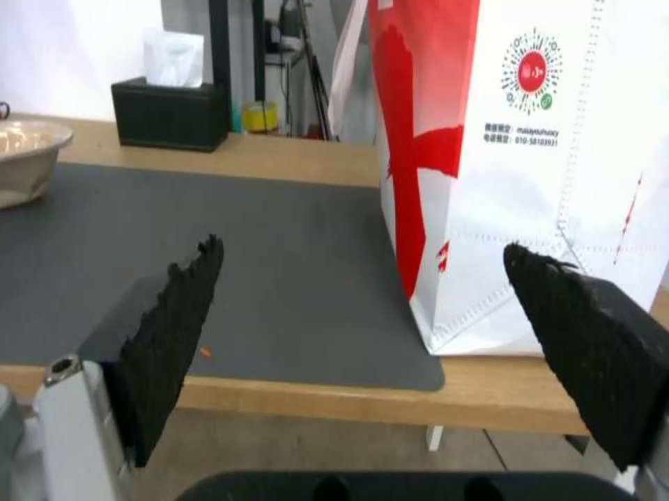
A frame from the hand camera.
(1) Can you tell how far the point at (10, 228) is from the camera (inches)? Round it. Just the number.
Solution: 17
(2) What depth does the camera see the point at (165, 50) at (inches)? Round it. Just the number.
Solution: 28
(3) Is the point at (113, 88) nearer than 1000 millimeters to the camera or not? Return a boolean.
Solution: true
